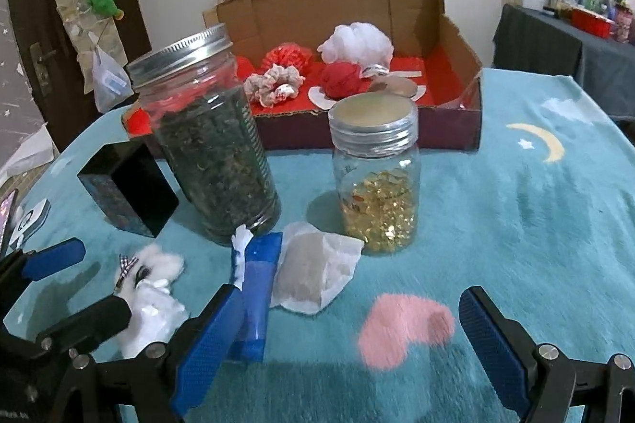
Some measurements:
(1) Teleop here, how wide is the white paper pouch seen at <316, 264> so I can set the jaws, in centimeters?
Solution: Approximately 4.0 centimeters.
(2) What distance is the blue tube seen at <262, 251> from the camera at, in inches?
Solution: Approximately 6.1 inches.
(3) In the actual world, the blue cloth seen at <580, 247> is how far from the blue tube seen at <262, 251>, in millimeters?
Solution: Approximately 192 millimeters.
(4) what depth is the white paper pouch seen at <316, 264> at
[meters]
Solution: Approximately 0.146 meters.
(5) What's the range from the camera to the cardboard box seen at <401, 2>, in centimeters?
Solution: Approximately 34.3 centimeters.
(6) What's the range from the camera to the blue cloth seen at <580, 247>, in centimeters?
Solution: Approximately 14.4 centimeters.
